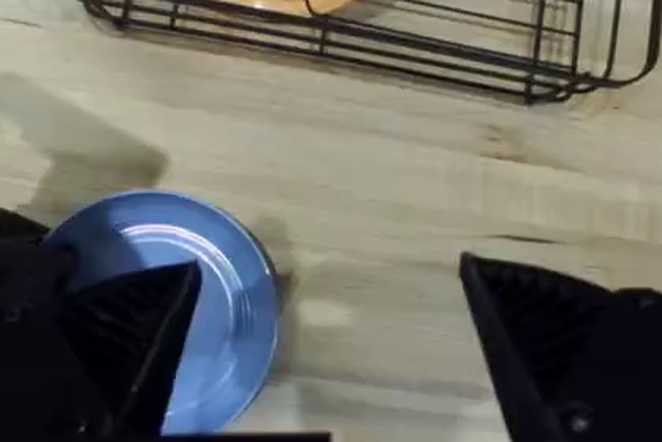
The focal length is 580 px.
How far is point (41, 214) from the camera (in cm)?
41.2
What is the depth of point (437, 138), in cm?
44.2
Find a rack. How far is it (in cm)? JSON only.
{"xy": [525, 19], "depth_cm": 46.0}
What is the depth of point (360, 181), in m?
0.433
